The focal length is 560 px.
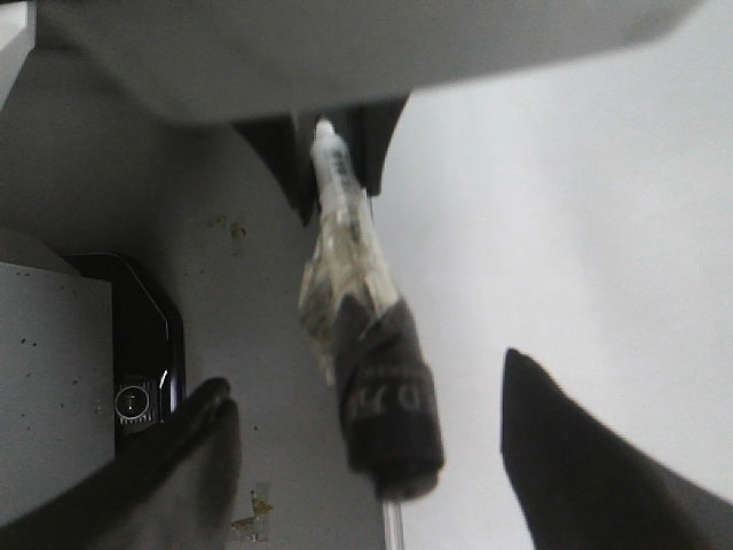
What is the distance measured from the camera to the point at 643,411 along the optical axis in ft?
1.075

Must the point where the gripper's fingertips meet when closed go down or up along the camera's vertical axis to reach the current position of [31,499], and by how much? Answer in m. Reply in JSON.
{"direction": "down", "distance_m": 0.227}

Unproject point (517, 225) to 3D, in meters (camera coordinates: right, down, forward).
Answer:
(0.104, -0.025, 0.383)

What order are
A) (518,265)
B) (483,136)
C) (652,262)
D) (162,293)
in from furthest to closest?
(162,293)
(483,136)
(518,265)
(652,262)

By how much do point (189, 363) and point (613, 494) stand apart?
1053 millimetres

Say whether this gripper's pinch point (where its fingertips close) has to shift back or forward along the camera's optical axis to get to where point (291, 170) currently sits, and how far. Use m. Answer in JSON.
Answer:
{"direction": "forward", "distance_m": 0.049}

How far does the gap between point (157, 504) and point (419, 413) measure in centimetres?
5.8

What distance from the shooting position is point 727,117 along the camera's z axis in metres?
0.324

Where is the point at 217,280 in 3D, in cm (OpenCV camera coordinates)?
(-28.6, 3.6, 110.5)

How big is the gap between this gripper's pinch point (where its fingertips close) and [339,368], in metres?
0.019

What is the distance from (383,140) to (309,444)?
0.981 metres

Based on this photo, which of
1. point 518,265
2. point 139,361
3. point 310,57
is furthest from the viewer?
point 139,361

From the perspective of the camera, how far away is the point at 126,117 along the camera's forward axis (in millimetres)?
1141

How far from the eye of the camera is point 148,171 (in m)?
1.124

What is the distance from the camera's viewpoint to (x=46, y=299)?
0.695 m

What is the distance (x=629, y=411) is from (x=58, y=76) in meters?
1.195

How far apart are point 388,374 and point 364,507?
1.028 meters

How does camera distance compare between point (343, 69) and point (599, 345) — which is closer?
point (343, 69)

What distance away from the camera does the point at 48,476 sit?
656mm

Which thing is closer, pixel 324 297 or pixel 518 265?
pixel 324 297

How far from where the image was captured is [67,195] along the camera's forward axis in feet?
3.516

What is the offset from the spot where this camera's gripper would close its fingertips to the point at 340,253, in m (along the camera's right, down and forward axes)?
(-0.009, -0.034, 0.040)

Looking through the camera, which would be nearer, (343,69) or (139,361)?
(343,69)

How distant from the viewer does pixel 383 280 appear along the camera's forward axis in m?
0.148

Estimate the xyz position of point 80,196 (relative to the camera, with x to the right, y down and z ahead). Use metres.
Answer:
(-0.535, -0.124, 1.078)

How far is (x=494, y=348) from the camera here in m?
0.384

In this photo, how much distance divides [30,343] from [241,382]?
1.504 feet
